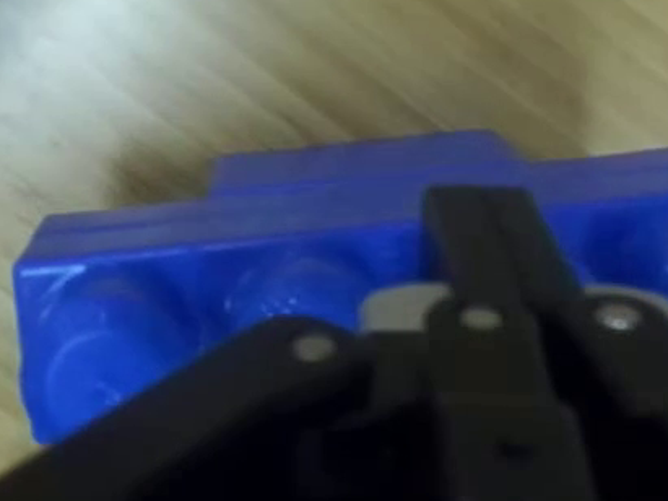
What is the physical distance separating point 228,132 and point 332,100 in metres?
0.02

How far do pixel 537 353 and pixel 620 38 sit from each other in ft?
0.52

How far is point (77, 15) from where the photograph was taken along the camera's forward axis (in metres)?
0.26

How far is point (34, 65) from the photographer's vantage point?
0.26 meters

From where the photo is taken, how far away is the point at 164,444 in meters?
0.10

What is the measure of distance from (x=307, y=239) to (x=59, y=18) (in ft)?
0.35

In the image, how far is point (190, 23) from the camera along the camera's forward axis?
10.13 inches

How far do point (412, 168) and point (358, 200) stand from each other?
0.03m

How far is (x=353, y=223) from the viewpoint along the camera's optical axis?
0.599 ft

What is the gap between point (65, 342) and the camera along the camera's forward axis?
166 millimetres

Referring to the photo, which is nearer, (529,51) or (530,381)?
(530,381)

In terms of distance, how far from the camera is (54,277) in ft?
0.58

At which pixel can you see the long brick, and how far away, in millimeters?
[177, 283], 179 millimeters

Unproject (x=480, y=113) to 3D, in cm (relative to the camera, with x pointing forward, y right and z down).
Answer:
(26.7, 3.3, -3.1)

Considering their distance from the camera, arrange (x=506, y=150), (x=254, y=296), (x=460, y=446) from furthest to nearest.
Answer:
(x=506, y=150)
(x=254, y=296)
(x=460, y=446)

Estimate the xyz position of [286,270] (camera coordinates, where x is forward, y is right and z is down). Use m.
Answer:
(0.174, -0.007, 0.003)

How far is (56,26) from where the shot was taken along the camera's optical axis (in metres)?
0.26

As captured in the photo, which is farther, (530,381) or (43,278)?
(43,278)
